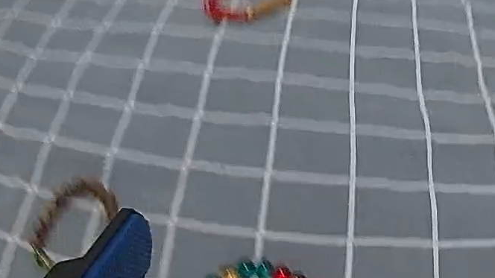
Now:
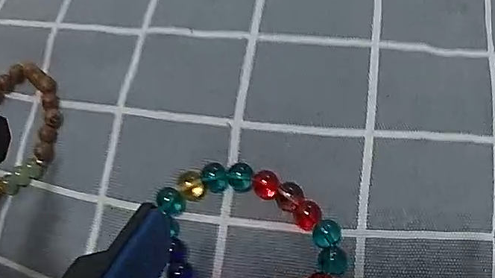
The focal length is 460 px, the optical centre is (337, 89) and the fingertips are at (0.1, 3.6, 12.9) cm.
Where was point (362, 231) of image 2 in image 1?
out of view
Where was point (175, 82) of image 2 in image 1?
[213, 203]
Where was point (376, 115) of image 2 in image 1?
[354, 228]
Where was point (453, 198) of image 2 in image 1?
out of view
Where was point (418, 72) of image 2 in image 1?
[383, 199]
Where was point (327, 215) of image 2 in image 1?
out of view
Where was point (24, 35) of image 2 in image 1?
[82, 157]
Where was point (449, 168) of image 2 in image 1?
[406, 261]
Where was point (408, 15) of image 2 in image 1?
[374, 158]
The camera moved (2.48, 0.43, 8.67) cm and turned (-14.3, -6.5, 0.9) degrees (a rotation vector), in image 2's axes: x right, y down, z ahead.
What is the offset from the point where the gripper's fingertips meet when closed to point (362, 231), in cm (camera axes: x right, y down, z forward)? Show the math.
In image 1: out of view, so can't triangulate
Depth: about 15.5 cm
Right of the camera: about 0.9 cm
Down from the camera: about 5.0 cm
Offset = (right, down, depth) - fingertips = (0.9, 5.0, 15.5) - (0.1, 3.6, 12.9) = (0.8, 1.4, 2.6) cm
Would the fingertips close on that exact spot? no
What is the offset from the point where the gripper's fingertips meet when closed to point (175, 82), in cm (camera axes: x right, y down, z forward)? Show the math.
In image 1: (213, 203)
Lens distortion: small
Corrected for the turn = (213, 203) rotated by (14.3, 6.5, -0.9) degrees = (271, 86)
Disparity in x = 271 - 175 = 96 px
Pixels from centre = 271 - 337 = -66 px
Depth = (focal length * move right - pixels from centre * move ahead) / disparity = (460 * 2.48 - (-66) * 8.67) / 96 = (1140.8 - (-572.22)) / 96 = 1713.02 / 96 = 17.8 cm
Right of the camera: about -6.5 cm
Down from the camera: about -0.3 cm
Offset = (right, down, depth) - fingertips = (-6.5, -0.3, 17.8) - (0.1, 3.6, 12.9) = (-6.6, -3.9, 4.9) cm
Would the fingertips close on that exact spot? no
